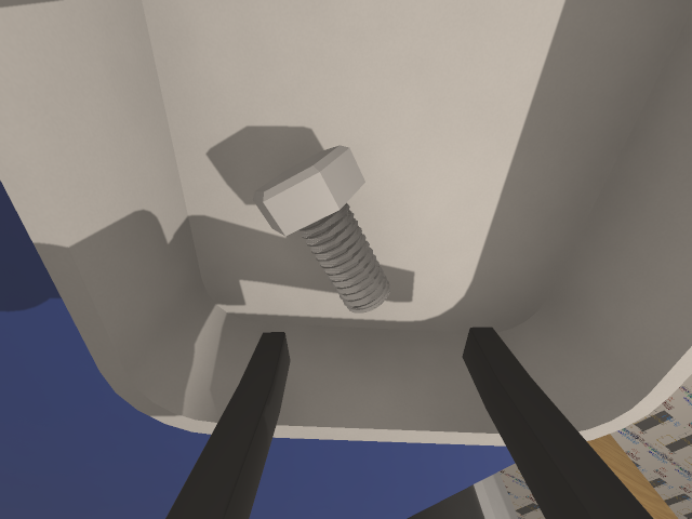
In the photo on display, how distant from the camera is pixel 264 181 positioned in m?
0.106

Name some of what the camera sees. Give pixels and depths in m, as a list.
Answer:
- bin [456, 203]: 0.110 m
- bolt [332, 231]: 0.091 m

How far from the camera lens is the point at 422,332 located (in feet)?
0.460

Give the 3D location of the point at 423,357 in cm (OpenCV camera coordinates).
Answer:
(3.5, 4.4, 12.6)

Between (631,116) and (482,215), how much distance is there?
0.181 feet

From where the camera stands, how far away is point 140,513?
0.812ft

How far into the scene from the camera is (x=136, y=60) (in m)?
0.080

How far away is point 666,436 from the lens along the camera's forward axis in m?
1.537

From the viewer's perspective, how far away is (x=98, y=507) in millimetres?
242

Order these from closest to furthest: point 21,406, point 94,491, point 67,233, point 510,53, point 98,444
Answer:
point 67,233, point 510,53, point 21,406, point 98,444, point 94,491

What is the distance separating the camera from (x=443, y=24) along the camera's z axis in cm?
8.4

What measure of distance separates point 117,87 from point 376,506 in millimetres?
320

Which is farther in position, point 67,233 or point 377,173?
point 377,173

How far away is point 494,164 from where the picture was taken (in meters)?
0.103

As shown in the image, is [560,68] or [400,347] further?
[400,347]

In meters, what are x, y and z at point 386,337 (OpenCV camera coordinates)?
(0.020, 0.038, 0.135)

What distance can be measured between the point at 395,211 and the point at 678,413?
2.295 m
